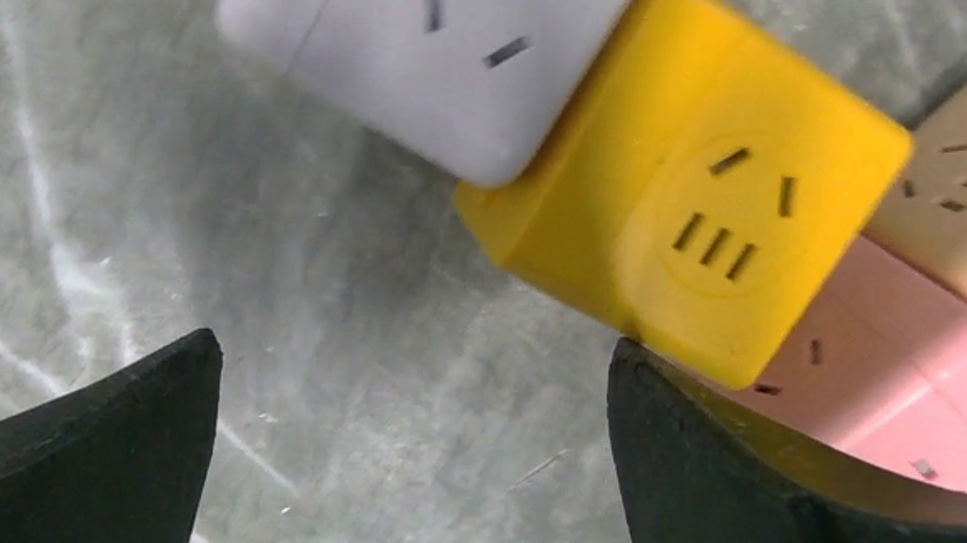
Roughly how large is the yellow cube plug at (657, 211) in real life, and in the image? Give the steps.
Physical size: about 5.6 cm
Endpoints: (587, 312), (775, 42)
Size in pixels = sqrt((775 - 587)^2 + (312 - 42)^2) = 329 px
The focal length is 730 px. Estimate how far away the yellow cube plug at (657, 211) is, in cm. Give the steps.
Depth = focal length * physical size / size in pixels = 730 * 5.6 / 329 = 12.4 cm
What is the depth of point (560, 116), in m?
0.126
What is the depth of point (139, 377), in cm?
11.3
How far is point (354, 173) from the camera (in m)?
0.178
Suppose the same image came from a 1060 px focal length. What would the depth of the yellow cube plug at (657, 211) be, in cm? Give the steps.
Depth = focal length * physical size / size in pixels = 1060 * 5.6 / 329 = 18.0 cm
